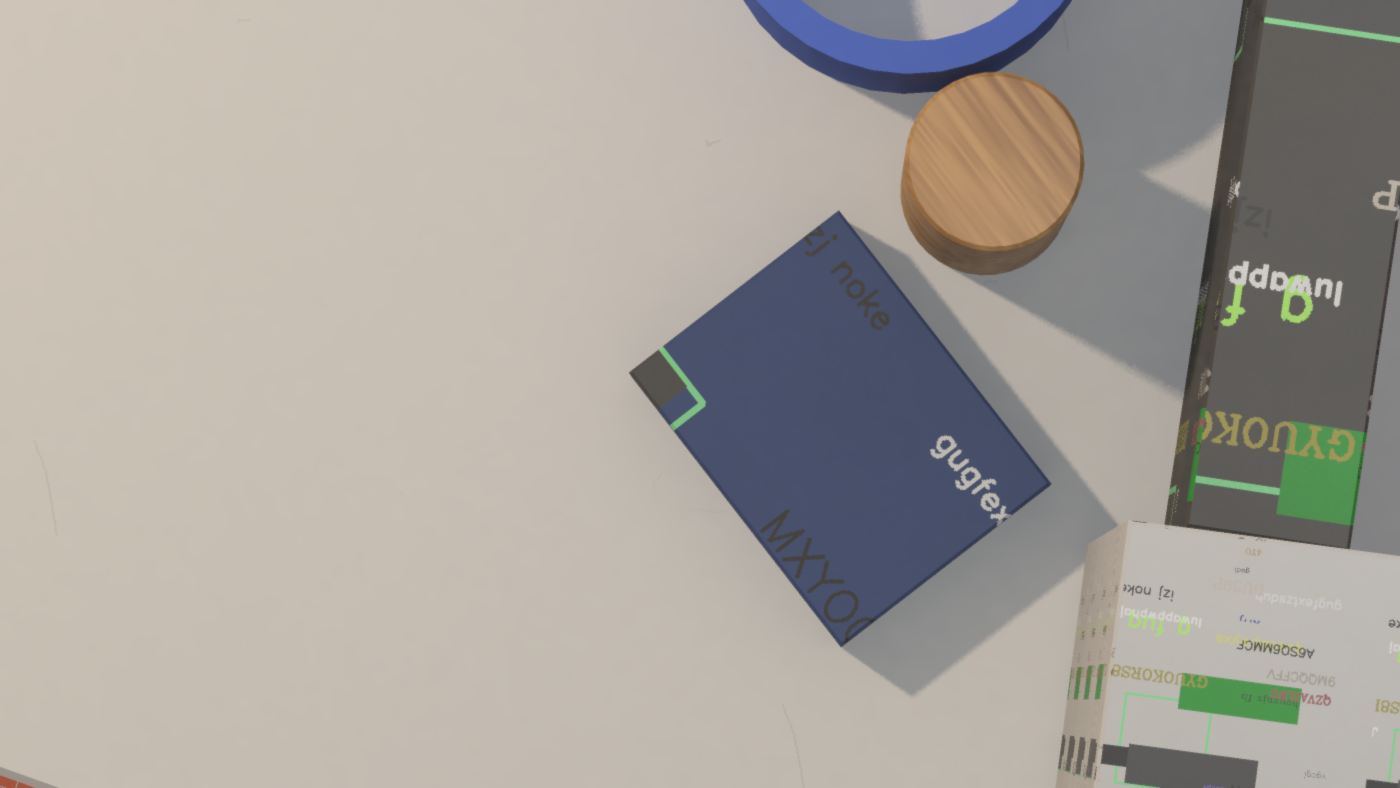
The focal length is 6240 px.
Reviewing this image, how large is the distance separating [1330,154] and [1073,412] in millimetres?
119

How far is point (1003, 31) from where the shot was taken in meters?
1.438

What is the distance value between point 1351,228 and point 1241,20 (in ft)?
0.336

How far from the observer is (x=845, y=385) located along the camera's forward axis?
146.1 cm

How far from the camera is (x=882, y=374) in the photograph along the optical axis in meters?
1.461

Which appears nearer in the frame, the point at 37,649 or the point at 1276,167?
the point at 1276,167

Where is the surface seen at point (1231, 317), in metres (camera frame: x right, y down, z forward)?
(0.118, -0.017, 1.389)

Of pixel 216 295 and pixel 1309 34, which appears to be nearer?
pixel 1309 34

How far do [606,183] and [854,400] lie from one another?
8.2 centimetres

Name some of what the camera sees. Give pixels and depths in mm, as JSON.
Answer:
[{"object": "cylinder", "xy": [990, 173], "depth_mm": 1403}]

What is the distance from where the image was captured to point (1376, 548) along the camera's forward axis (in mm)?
1478

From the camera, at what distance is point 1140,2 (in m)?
1.486

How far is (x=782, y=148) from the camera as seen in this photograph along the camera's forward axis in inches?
58.50

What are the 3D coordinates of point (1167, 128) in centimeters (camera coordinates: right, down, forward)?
(11.1, -6.3, 148.4)

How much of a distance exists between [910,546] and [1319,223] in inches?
5.30

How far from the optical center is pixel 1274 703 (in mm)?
1278

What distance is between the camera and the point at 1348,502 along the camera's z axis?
1.387 metres
